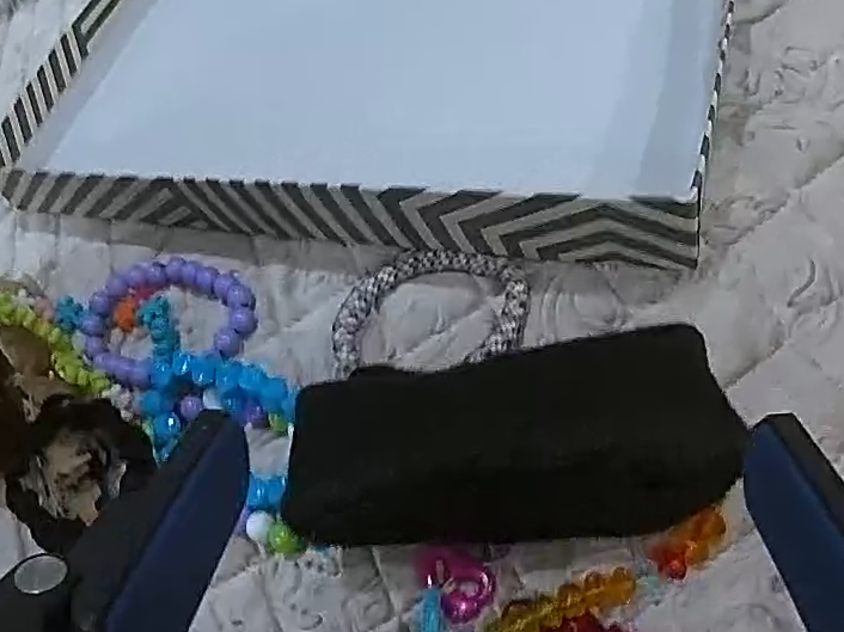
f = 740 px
(1) Sliding the camera sideways to centre the black pouch, which way should it move, right or left?
1: right
2: left
Solution: 1
(2) Panning which way, right or left, would be sensible if you want the black pouch centred in the shot?
1: right
2: left
Solution: 1
(3) Which way does the striped box near x=638, y=228 travel if it's shoved outward, away from the photo's middle, left or right?
1: right
2: left
Solution: 1
